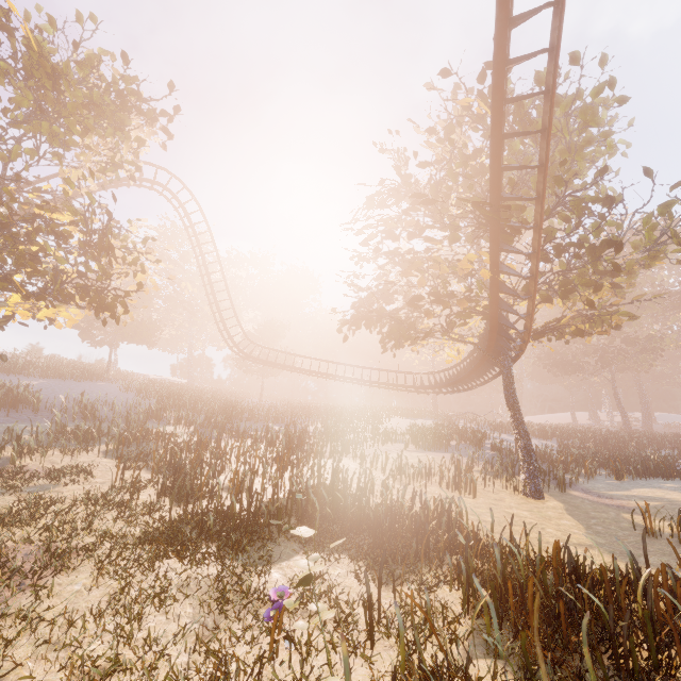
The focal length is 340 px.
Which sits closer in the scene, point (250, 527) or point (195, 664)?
point (195, 664)

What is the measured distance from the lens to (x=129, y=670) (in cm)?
496

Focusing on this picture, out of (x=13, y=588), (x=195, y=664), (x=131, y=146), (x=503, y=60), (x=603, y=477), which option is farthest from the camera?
(x=603, y=477)

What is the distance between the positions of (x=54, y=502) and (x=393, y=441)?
20.4m

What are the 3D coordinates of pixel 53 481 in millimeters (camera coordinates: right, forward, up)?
(-9468, 11242, -4655)

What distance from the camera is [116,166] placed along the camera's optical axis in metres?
14.5

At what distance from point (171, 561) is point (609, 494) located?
19.2m

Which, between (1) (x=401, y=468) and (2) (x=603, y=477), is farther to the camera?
(2) (x=603, y=477)

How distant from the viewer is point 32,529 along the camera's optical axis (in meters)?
8.24

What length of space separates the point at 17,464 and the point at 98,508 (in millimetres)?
5549

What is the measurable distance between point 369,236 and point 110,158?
1122cm

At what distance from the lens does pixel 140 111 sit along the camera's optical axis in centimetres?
1331

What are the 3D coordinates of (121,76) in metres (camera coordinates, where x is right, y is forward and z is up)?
(-8.05, 12.53, 9.73)

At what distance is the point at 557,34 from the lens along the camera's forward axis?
8.63m

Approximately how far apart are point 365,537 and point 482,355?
12632 mm

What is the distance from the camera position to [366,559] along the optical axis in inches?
334

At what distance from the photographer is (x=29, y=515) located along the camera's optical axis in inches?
351

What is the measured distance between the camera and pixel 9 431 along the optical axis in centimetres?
1408

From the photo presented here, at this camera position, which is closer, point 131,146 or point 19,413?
point 131,146

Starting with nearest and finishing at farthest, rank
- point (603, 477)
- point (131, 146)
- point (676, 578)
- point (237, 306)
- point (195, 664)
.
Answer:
point (195, 664) < point (676, 578) < point (131, 146) < point (603, 477) < point (237, 306)

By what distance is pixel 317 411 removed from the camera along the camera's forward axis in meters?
38.2

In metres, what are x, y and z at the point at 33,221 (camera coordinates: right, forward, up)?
(-9.42, 10.45, 3.64)

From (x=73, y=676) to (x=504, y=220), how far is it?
1450cm
